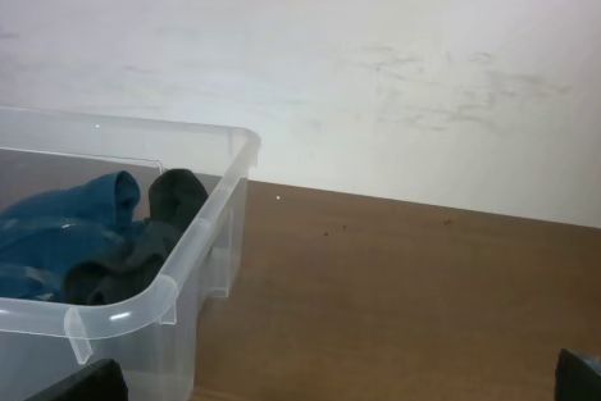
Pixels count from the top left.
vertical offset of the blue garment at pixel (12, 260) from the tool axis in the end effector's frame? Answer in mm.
75 mm down
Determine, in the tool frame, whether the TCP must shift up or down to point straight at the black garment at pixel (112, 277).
Down
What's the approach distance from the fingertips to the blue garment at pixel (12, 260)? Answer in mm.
About 192 mm
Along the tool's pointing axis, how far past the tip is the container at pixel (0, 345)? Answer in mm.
About 71 mm
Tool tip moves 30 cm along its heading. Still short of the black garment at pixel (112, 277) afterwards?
No
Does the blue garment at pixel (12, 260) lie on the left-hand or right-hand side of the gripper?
Left
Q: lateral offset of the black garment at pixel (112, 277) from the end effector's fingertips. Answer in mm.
125 mm to the left
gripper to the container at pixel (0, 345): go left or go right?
Left
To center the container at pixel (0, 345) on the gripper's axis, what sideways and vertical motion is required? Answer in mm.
143 mm to the left, then 51 mm down
